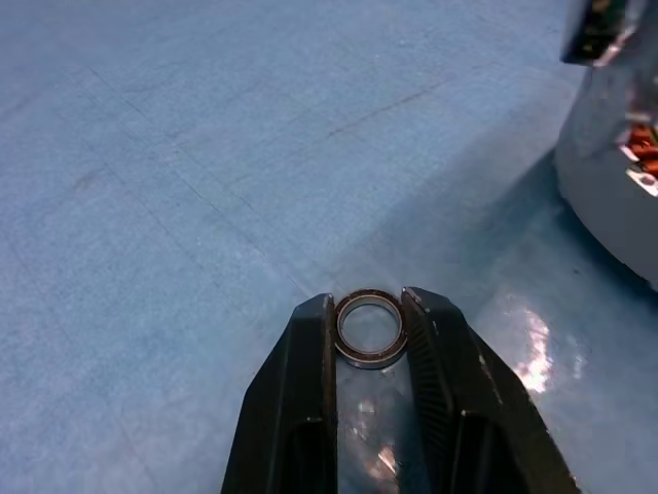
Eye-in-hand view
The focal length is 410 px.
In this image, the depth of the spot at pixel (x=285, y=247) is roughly 12.4 centimeters.
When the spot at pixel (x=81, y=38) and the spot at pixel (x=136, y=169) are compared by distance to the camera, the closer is the spot at pixel (x=136, y=169).
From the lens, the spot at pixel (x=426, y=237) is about 12.3 centimeters away.
